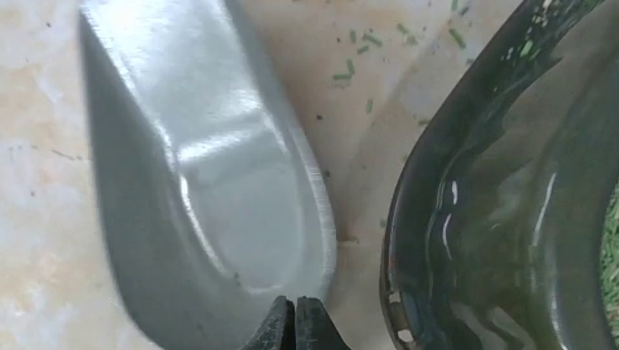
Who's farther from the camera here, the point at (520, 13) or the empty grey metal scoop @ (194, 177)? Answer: empty grey metal scoop @ (194, 177)
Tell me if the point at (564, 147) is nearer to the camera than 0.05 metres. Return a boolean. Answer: false
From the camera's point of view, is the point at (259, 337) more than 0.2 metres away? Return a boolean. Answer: false
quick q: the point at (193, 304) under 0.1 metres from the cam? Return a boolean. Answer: false
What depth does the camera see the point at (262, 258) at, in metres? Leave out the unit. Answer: 0.211
